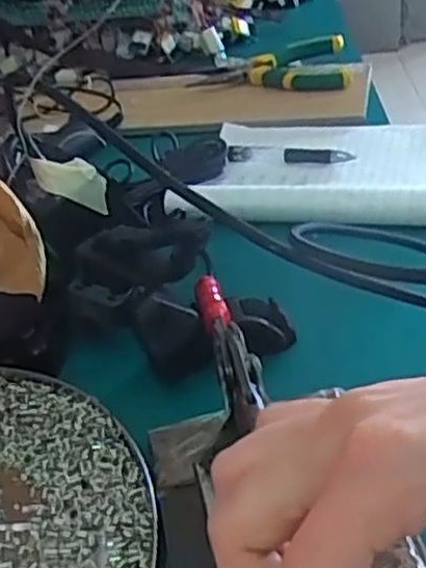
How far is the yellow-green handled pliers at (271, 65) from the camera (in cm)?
71.1
